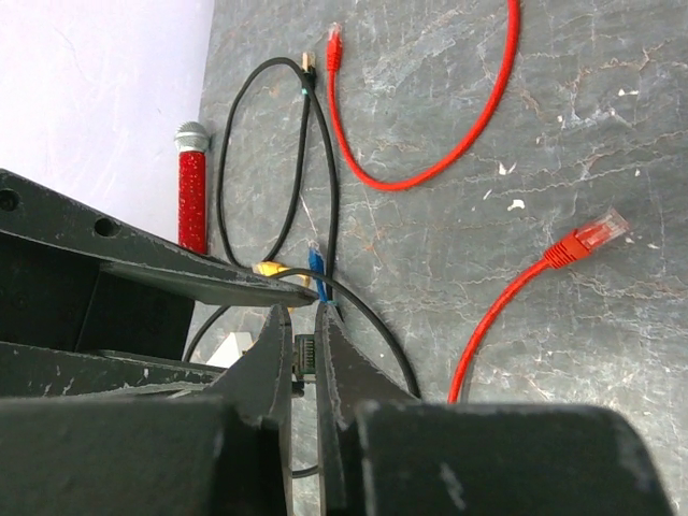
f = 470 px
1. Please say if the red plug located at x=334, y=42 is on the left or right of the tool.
Right
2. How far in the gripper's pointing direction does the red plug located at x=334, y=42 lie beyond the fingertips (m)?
0.345 meters
